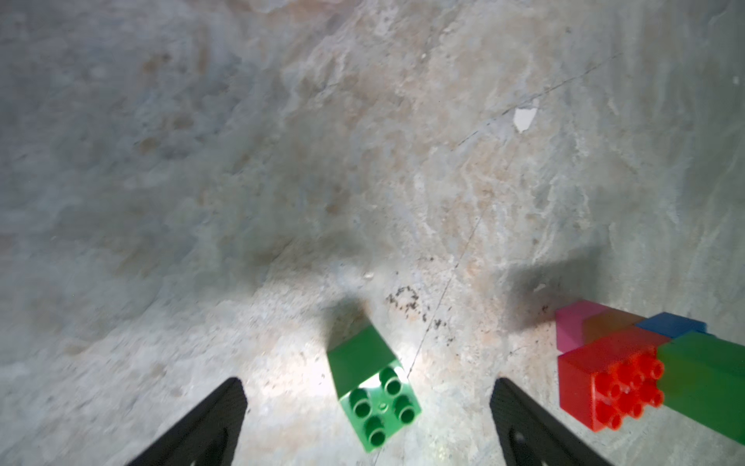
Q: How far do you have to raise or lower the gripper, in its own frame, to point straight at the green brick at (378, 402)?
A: down 0.030m
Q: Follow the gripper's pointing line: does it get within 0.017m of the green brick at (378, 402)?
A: no
